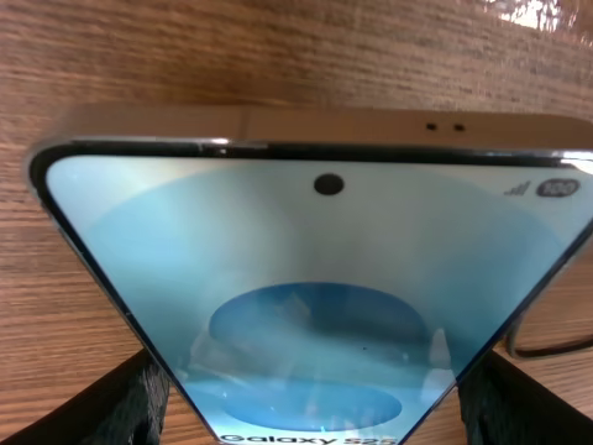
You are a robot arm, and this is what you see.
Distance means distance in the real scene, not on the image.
How far do you reckon the point at <358, 48> is from the point at <25, 61>?

62 millimeters

Let me know the depth of the point at <513, 343>.

178 millimeters

What depth would a depth sensor at the camera report for the point at <121, 412>?

72 millimeters

Is distance camera to the point at <25, 61> smaller than 100 millimeters? True or false?

true

What is the distance between the camera and the point at <358, 48>?

84 millimeters

